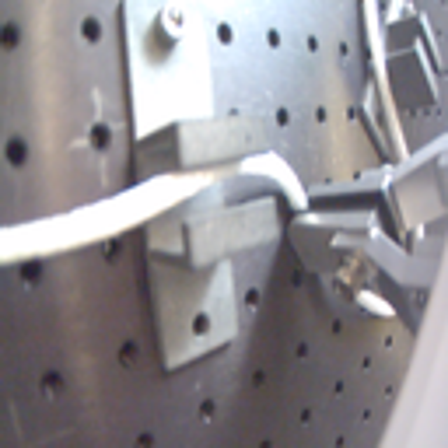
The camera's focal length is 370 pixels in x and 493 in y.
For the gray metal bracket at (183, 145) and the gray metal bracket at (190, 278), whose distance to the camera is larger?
the gray metal bracket at (190, 278)
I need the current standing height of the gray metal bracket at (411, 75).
0.029 m
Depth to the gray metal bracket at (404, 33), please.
0.181 m
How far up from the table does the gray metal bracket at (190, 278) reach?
0.028 m
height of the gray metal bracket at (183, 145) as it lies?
0.028 m
